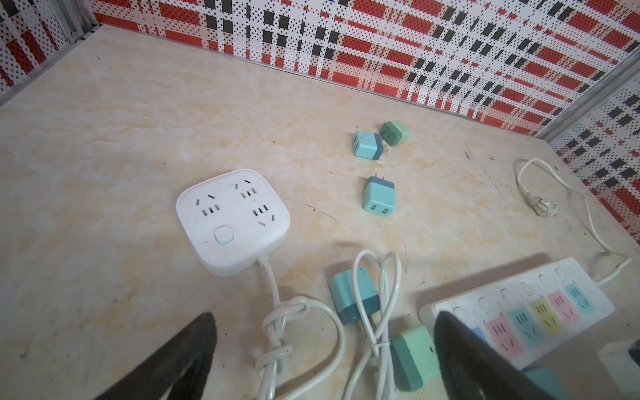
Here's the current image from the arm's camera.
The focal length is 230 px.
Question: Is it wrong to say that the teal cube-shaped charger plug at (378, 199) sits right of the white socket block at (234, 217) from the camera's point of view?
[a] no
[b] yes
Answer: [a]

Question: Would a rule saying the gripper must be to the right of the white socket block at (234, 217), in the camera's view, be satisfied?
[a] yes
[b] no
Answer: [a]

Question: Suppose the teal cube-shaped charger plug was accidentally set down in the power strip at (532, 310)'s spot. To return it, should it go left or right in this view?
[a] left
[b] right
Answer: [a]

Question: Rotate this image 180 degrees: would the power strip then appear lower than the white socket block at (234, 217)?
[a] no
[b] yes
Answer: [a]

Question: If I widen the canvas only on the side opposite where the power strip lies relative to the gripper, do I extend the right or left edge?
[a] right
[b] left
Answer: [b]

Question: Rotating the picture 90 degrees counterclockwise, which would sit farther right, the power strip or the white socket block at (234, 217)?
[a] the power strip
[b] the white socket block
Answer: [a]

